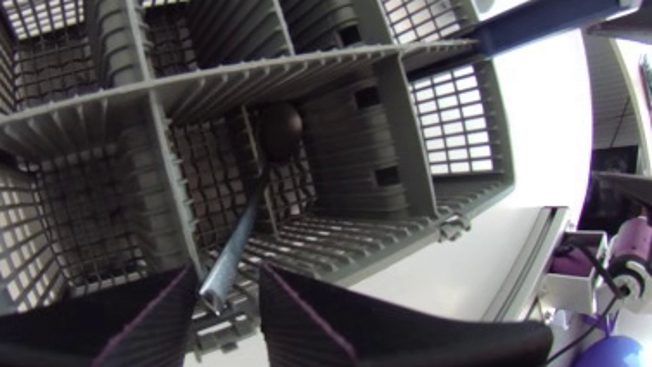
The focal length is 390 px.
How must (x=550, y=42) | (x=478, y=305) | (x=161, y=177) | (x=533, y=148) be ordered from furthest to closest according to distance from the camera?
(x=550, y=42), (x=533, y=148), (x=478, y=305), (x=161, y=177)

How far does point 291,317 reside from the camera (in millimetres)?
75

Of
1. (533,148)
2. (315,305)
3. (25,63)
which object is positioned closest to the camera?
(315,305)

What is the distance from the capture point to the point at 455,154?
0.21 meters

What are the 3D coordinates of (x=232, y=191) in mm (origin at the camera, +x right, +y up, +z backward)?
(-53, -5, -221)

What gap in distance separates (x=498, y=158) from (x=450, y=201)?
3.9 centimetres

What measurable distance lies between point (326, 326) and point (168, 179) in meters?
0.08

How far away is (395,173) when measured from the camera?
0.584ft

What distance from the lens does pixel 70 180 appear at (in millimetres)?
173

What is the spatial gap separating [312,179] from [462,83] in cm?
10.2

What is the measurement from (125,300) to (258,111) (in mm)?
154

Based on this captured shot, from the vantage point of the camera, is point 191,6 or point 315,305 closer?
point 315,305

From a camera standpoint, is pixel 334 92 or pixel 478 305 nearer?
pixel 334 92

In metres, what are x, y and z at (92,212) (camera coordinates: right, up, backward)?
(-0.122, -0.016, -0.180)

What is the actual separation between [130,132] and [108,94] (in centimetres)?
3.2

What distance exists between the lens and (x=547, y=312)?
37.2cm

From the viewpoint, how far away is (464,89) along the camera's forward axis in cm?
19.8

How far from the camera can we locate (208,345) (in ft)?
0.34

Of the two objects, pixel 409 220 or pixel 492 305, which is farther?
pixel 492 305

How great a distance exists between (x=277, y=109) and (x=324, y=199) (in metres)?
0.06

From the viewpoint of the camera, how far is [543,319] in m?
0.37

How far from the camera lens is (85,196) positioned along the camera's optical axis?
0.18 metres

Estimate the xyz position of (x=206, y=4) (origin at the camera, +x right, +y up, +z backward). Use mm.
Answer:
(-55, 89, -173)
